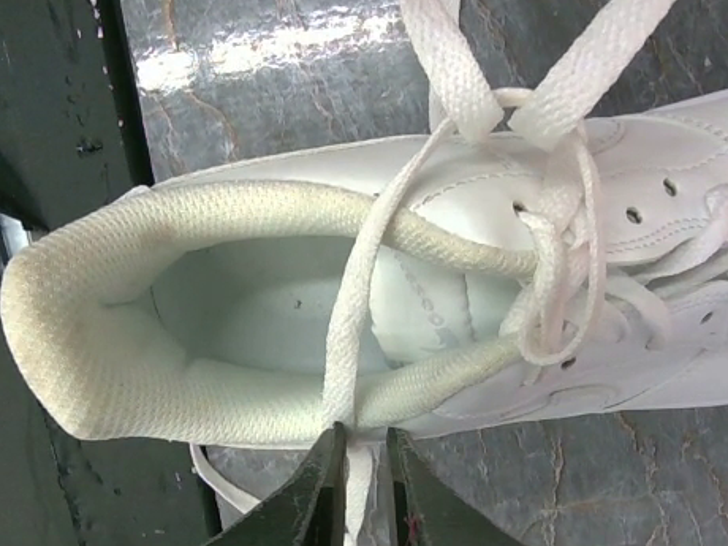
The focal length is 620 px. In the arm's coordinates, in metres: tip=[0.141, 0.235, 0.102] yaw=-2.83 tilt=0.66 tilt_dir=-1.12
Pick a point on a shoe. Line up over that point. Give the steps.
Shoe: pixel (678, 255)
Going straight down, the gripper lands at: (365, 445)
Offset right in the image ≈ 0.065 m
Offset up in the image ≈ 0.046 m
Image right, in the arm's axes = (cos(yaw), sin(yaw)) = (cos(-2.83), sin(-2.83)) = (-0.952, -0.307)
Image up, in the arm's axes = (-sin(yaw), cos(yaw)) = (0.307, -0.952)
Move = offset right * image right + offset up * image up = 0.065 * (-0.952, -0.307) + 0.046 * (0.307, -0.952) = (-0.048, -0.064) m
New position = tip + move = (0.141, 0.235) + (-0.048, -0.064) = (0.093, 0.171) m
Length of the move = sqrt((-0.048)^2 + (-0.064)^2) = 0.080 m
Already lined up (within 0.02 m)? 0.080 >= 0.02, so no
